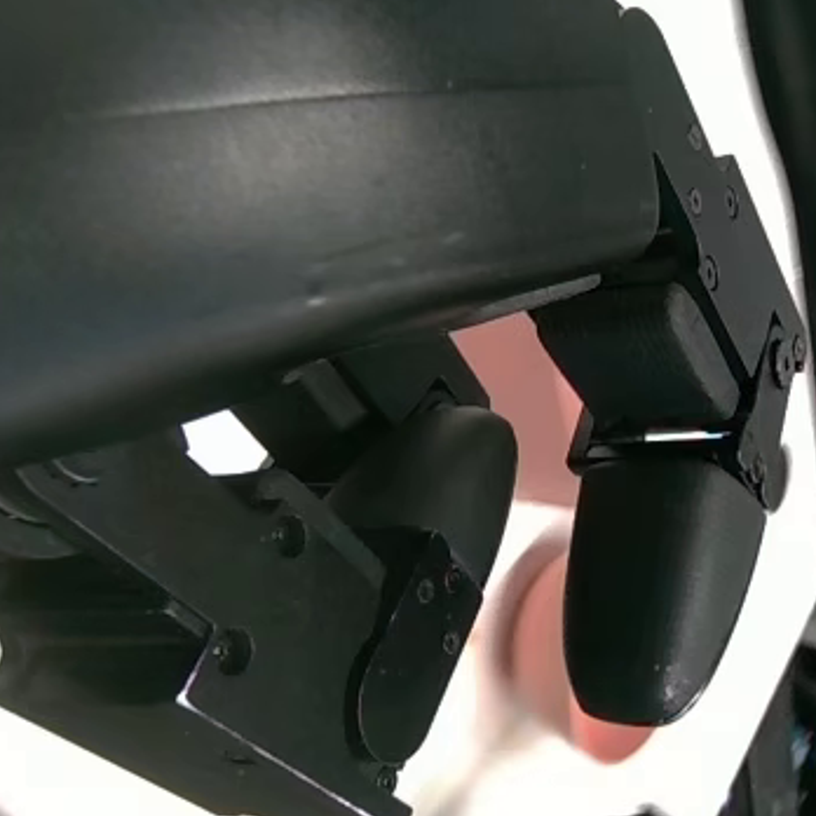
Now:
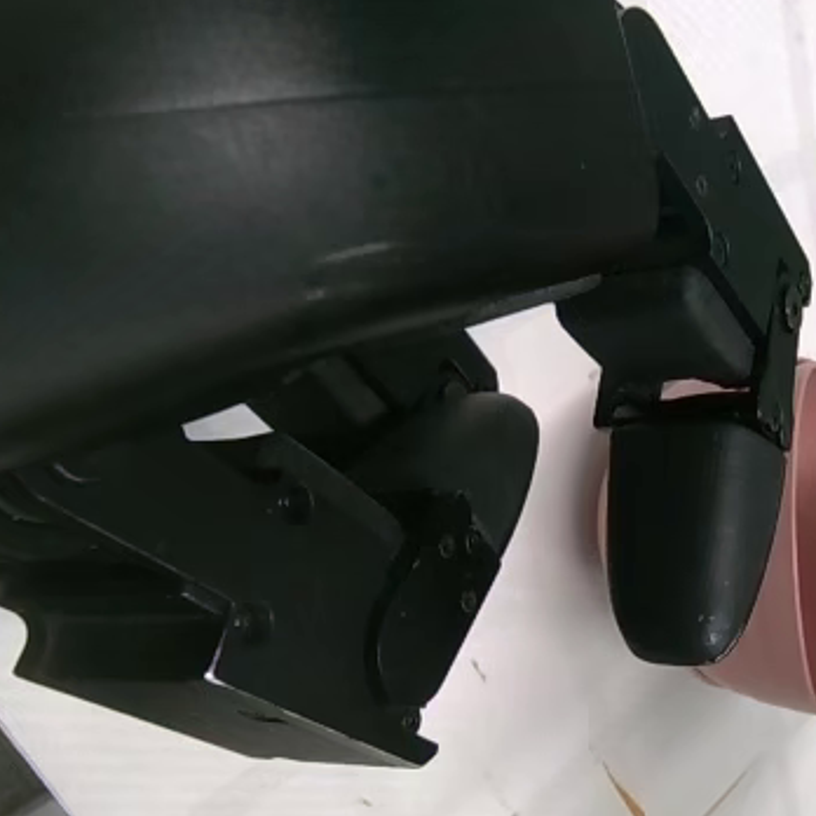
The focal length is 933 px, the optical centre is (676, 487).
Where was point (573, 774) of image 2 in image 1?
hidden
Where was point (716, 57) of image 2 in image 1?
out of view
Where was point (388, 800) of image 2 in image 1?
hidden
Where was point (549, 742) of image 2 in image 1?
hidden
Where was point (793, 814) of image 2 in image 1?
hidden
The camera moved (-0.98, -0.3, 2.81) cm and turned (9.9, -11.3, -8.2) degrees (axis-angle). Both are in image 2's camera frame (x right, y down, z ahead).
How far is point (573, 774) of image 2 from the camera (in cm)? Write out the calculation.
Match in image 1: hidden, so can't triangulate
Depth: about 36.1 cm
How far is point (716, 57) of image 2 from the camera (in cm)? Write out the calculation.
Match in image 1: out of view, so can't triangulate
Depth: about 33.8 cm
